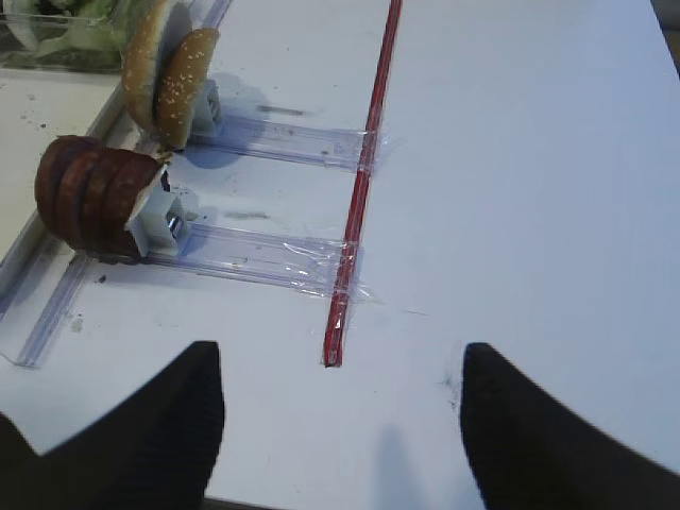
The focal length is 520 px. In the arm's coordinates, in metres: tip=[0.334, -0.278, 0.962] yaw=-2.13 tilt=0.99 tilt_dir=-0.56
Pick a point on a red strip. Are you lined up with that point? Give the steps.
Red strip: pixel (361, 181)
Going straight down, the gripper lands at: (338, 502)
Gap right in the picture ≈ 0.017 m
Gap up in the picture ≈ 0.212 m
Picture right, in the arm's axes = (cos(yaw), sin(yaw)) = (cos(-2.13), sin(-2.13)) = (-0.531, -0.848)
Picture up, in the arm's axes = (-sin(yaw), cos(yaw)) = (0.848, -0.531)
Move = gap right × picture right + gap up × picture up = 0.017 × (-0.531, -0.848) + 0.212 × (0.848, -0.531) = (0.171, -0.127) m
Goal = tip + move = (0.334, -0.278) + (0.171, -0.127) = (0.505, -0.405) m
Length of the move = √(0.171² + (-0.127)²) = 0.213 m
Lined up (within 0.02 m)? 0.213 ≥ 0.02, so no
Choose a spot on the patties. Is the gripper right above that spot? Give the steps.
Patties: pixel (91, 196)
Going straight down, the gripper lands at: (338, 502)
Gap right in the picture ≈ -0.138 m
Gap up in the picture ≈ 0.146 m
Picture right, in the arm's axes = (cos(yaw), sin(yaw)) = (cos(-2.13), sin(-2.13)) = (-0.531, -0.848)
Picture up, in the arm's axes = (-sin(yaw), cos(yaw)) = (0.848, -0.531)
Move = gap right × picture right + gap up × picture up = -0.138 × (-0.531, -0.848) + 0.146 × (0.848, -0.531) = (0.197, 0.039) m
Goal = tip + move = (0.334, -0.278) + (0.197, 0.039) = (0.531, -0.239) m
Length of the move = √(0.197² + 0.039²) = 0.201 m
Lined up (within 0.02 m)? 0.201 ≥ 0.02, so no
